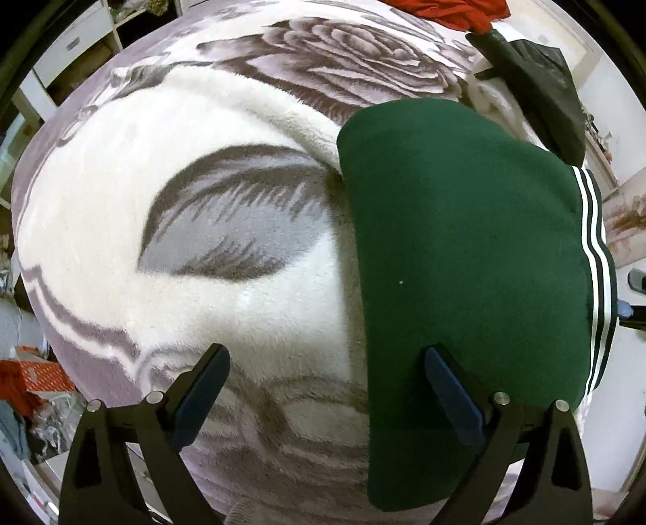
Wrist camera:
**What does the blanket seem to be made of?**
Soft, plush fleece

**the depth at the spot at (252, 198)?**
7.6 inches.

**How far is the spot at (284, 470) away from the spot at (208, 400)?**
4.9 inches.

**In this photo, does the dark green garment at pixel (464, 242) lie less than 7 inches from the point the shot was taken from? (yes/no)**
Yes.

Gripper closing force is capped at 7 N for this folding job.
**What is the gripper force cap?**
7 N

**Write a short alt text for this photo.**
Robot grippers reach over a bed with a floral blanket and a piece of folded clothing on it.

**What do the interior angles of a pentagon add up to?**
The interior angles of a simple pentagon add up to 540 degrees.

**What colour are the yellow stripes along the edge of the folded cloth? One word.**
White

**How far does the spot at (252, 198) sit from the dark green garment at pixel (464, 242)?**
6.3 inches.

